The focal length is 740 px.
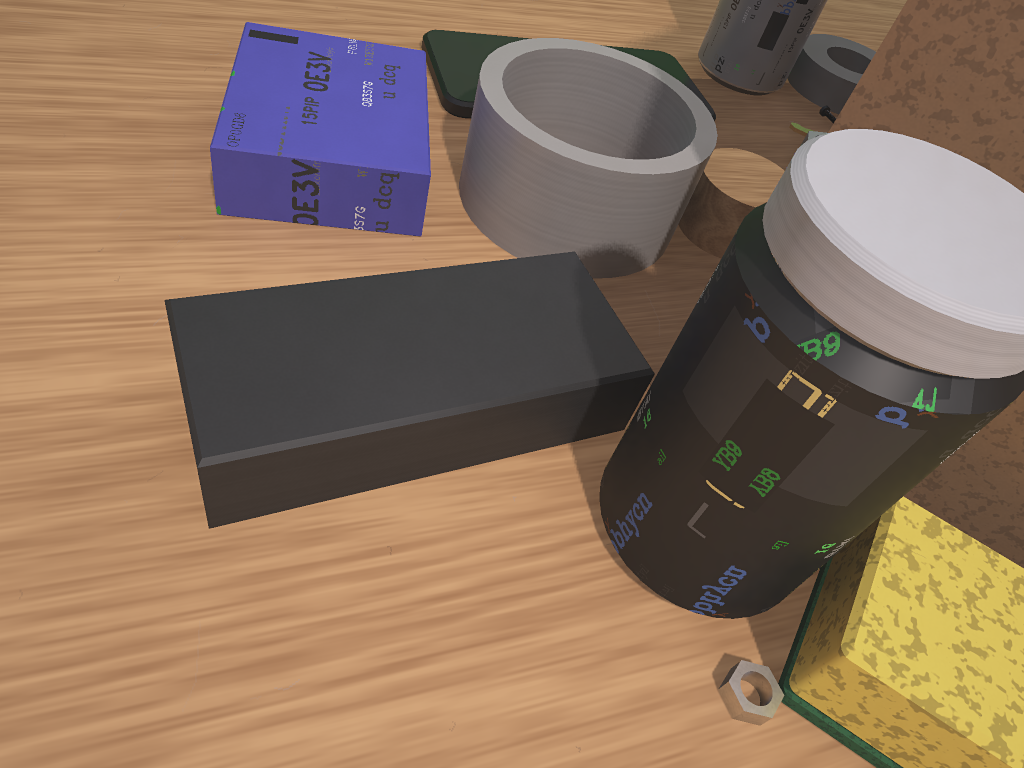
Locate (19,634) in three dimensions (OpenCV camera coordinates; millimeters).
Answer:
(-110, 56, 165)

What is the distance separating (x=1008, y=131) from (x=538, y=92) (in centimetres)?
18.6

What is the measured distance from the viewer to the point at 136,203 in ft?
0.852

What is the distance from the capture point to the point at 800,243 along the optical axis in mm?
130

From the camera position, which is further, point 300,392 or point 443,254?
point 443,254

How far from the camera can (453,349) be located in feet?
0.673

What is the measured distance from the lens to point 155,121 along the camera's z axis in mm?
291

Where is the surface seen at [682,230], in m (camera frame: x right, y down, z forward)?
(0.074, -0.066, 0.320)

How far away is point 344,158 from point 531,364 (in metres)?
0.106

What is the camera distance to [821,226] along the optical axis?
0.414 feet

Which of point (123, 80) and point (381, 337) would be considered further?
point (123, 80)

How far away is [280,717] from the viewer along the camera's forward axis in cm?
16.5

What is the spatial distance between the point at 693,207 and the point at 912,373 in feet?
0.642

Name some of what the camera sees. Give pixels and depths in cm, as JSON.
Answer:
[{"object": "block", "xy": [395, 378], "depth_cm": 19.4}]

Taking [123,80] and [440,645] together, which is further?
[123,80]

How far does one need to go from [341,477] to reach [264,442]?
27mm

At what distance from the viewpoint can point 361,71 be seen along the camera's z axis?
29.3 centimetres

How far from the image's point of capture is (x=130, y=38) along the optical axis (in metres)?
0.325
